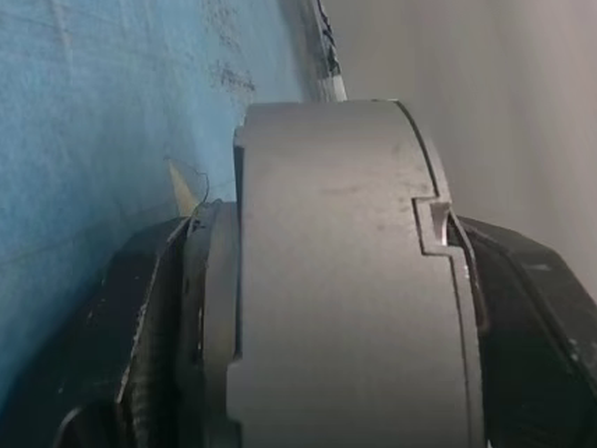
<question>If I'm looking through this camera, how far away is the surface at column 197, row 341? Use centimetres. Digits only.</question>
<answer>7.5</answer>
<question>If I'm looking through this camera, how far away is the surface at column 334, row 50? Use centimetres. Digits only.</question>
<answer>63.6</answer>
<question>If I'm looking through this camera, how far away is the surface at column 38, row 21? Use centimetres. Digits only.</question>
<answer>9.2</answer>
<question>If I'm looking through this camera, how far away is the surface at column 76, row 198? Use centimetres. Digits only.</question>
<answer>9.1</answer>
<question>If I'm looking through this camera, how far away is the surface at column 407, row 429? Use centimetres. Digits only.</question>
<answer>6.5</answer>
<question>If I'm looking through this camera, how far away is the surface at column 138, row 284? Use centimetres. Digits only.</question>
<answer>7.3</answer>
